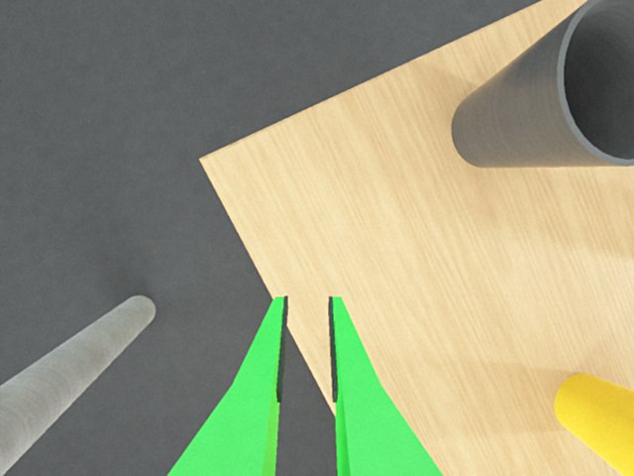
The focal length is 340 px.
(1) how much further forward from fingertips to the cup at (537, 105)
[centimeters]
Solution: 8 centimeters or so.
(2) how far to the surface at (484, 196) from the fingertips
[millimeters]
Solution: Approximately 191 millimeters.
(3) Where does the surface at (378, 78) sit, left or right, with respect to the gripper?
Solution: For the surface at (378, 78), it's right.
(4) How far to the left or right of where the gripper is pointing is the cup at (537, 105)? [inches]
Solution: That's 4 inches right.
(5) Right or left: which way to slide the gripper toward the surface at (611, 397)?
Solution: Easy: right.
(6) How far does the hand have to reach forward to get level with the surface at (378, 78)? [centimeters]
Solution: 17 centimeters more.
